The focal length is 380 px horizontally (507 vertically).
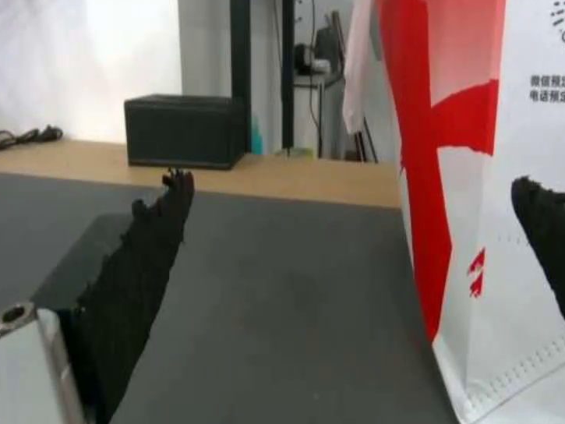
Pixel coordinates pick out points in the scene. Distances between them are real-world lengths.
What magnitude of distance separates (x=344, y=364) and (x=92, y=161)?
26.22 inches

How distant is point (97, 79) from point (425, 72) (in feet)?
2.877

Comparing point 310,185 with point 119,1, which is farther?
point 119,1

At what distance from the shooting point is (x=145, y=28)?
0.862m

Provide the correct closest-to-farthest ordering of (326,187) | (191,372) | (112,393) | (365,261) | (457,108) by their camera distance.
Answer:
1. (112,393)
2. (457,108)
3. (191,372)
4. (365,261)
5. (326,187)

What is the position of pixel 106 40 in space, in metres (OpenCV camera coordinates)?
(-0.399, -0.294, 0.890)

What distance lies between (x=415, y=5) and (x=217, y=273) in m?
0.291

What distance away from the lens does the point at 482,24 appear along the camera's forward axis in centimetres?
19.5

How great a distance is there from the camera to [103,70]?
0.909 m

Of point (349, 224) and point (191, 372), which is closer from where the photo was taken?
point (191, 372)

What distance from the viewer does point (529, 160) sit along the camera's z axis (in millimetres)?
198

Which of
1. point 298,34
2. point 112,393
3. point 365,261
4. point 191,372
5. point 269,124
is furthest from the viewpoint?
point 298,34

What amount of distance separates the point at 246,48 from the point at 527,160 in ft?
2.759

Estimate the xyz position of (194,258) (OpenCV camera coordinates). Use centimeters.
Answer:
(-10.1, 4.0, 45.9)

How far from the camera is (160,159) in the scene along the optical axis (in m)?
0.754

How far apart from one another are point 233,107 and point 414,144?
542 millimetres

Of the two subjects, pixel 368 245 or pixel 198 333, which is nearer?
pixel 198 333

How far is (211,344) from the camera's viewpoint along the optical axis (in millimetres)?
334

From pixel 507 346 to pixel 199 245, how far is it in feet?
1.167

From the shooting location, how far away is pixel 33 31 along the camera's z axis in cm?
92.7

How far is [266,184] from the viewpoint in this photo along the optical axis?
26.93 inches

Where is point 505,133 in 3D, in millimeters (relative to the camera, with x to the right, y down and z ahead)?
(124, -33, 199)

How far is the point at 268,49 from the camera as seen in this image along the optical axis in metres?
1.432
